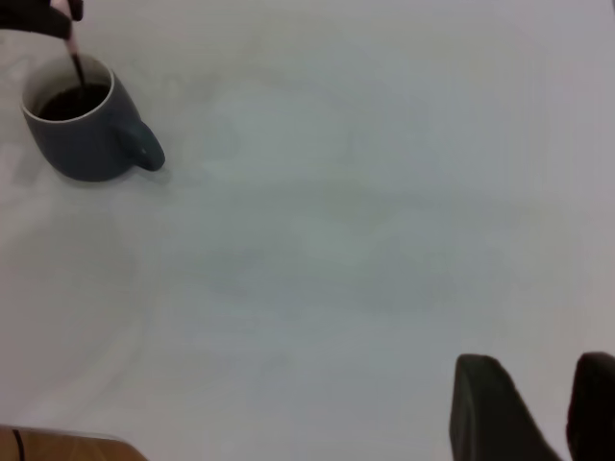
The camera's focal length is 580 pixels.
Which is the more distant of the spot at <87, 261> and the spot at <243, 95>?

The spot at <243, 95>

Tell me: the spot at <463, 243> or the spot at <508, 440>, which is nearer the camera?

The spot at <508, 440>

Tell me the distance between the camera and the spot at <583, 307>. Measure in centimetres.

51.8 centimetres

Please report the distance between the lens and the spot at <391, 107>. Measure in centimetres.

62.7 centimetres

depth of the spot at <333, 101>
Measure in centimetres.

62.9 centimetres

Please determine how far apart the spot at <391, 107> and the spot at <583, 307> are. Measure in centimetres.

27.4 centimetres

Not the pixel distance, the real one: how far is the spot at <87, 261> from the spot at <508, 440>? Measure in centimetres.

50.0 centimetres

